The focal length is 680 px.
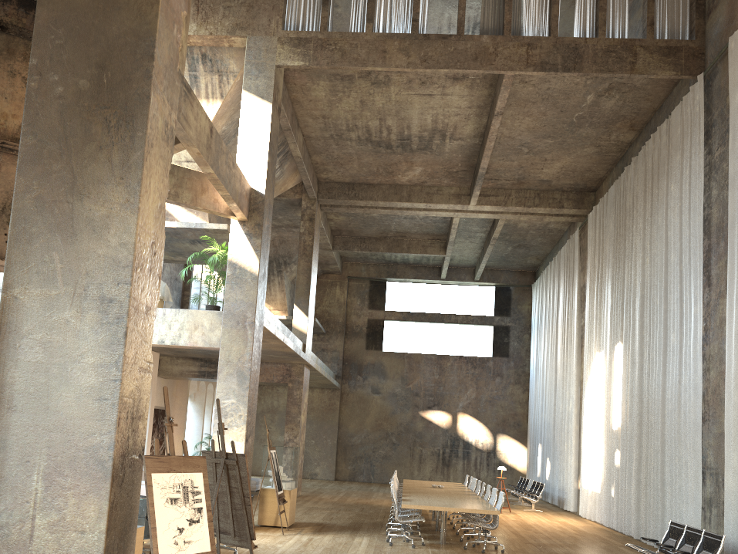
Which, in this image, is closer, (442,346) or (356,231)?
(356,231)

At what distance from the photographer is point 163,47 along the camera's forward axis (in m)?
6.21

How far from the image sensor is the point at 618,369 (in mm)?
15923

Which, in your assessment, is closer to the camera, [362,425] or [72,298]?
[72,298]

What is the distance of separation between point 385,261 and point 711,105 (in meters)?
17.5

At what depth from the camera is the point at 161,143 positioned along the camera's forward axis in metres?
6.17

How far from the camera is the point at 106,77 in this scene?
599 centimetres

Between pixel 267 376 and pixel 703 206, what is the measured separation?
12089 mm

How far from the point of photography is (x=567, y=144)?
57.2 feet

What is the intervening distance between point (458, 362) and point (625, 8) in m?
17.3

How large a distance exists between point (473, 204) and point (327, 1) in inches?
322

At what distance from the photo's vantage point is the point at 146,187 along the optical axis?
584 centimetres

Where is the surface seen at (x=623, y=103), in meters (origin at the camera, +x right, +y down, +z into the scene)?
(5.52, -3.71, 15.37)

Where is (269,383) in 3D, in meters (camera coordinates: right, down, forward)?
(-2.93, 3.11, 19.73)

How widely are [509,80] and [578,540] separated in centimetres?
926

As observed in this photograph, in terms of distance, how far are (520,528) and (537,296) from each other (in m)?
13.8

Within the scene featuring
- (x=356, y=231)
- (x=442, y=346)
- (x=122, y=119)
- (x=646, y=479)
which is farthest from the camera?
(x=442, y=346)

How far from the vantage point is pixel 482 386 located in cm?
2842

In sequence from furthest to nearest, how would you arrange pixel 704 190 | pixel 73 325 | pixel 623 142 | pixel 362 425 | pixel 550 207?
pixel 362 425
pixel 550 207
pixel 623 142
pixel 704 190
pixel 73 325

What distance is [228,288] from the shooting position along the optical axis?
12616mm

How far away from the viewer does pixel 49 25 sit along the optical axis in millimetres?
6135

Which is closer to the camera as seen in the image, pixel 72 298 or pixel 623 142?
pixel 72 298

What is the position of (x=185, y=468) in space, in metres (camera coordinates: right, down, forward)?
(-1.54, 1.60, 5.50)
